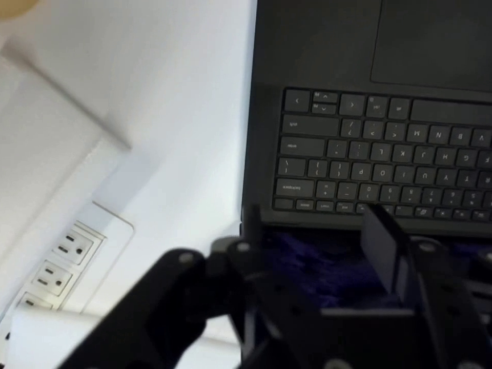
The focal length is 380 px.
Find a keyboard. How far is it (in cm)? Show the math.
Location: (448, 160)
Opposite edges: (419, 217), (426, 99)
Size in the image = √((426 - 419)² + (217 - 99)²) = 118 px
Physical size ≈ 10.4 cm
Depth = focal length · physical size / size in the image = 380 · 10.4 / 118 = 33.5 cm
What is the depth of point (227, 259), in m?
0.121
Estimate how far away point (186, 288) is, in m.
0.106
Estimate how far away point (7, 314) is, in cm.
34.7
